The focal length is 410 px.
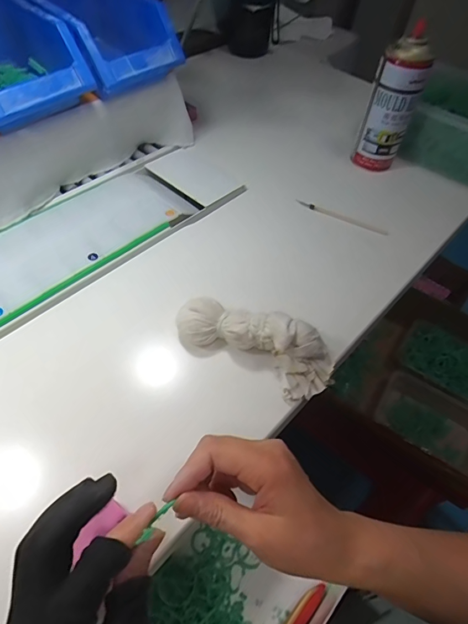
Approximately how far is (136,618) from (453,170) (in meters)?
0.699

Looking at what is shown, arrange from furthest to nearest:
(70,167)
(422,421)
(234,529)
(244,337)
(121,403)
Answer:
(121,403), (422,421), (70,167), (244,337), (234,529)

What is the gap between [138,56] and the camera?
48.1 centimetres

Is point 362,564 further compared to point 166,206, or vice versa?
point 166,206

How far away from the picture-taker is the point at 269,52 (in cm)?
91.1

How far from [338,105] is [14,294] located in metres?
0.588

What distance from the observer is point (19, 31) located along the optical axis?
47.3 centimetres

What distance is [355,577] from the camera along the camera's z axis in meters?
0.249

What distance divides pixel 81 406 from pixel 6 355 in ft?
0.494

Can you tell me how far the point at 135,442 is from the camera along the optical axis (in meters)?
0.758

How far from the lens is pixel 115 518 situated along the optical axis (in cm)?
29.1

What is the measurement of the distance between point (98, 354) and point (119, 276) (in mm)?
146

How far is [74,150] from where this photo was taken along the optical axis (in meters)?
0.519

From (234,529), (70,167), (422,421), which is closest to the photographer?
(234,529)

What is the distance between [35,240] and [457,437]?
0.670 metres

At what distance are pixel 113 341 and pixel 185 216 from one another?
1.029 ft

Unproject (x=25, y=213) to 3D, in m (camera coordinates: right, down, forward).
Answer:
(-0.256, -0.121, 0.501)

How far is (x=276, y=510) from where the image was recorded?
24.8cm

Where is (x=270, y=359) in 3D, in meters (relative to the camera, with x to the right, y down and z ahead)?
(0.036, 0.047, 0.402)

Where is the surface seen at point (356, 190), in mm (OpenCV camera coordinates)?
(208, -206, 694)

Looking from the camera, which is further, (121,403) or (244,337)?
(121,403)

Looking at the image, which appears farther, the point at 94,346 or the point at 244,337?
the point at 94,346

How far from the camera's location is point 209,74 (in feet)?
2.905
